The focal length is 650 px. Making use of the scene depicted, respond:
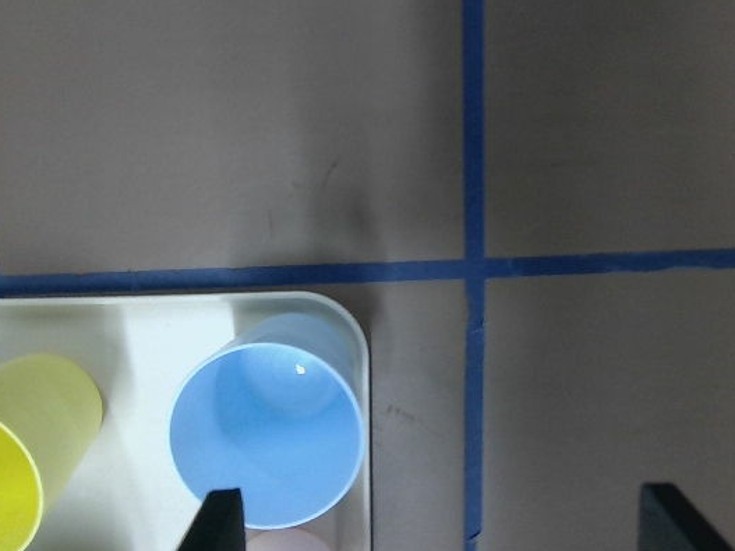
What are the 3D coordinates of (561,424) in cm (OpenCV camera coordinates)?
(10.2, 7.9, 33.9)

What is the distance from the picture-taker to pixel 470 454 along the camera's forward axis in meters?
0.343

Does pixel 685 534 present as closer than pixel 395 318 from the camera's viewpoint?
Yes

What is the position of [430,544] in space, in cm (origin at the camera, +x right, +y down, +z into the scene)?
(3.4, 14.8, 35.5)

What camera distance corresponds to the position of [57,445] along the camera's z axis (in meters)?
0.276

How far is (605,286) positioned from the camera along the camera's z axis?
0.322m

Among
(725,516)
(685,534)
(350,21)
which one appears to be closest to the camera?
(685,534)

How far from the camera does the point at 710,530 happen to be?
0.394ft

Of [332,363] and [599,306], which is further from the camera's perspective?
[599,306]

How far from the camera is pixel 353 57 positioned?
0.982ft

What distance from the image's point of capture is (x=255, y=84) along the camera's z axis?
0.993ft

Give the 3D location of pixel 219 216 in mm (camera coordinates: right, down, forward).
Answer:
(-72, -29, 317)

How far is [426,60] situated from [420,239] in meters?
0.084

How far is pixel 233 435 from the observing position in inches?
11.49

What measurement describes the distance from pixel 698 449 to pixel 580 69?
0.209m

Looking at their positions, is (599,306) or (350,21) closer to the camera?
(350,21)

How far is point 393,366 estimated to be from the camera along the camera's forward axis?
0.333 metres

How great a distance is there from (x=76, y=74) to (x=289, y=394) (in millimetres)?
182

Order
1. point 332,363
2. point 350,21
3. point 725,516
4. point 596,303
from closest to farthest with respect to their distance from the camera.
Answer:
point 332,363 → point 350,21 → point 596,303 → point 725,516

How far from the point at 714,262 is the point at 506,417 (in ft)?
0.428

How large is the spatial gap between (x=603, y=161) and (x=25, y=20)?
276mm

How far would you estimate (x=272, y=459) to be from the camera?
290 millimetres

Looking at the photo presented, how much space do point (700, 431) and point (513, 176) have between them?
6.71 inches
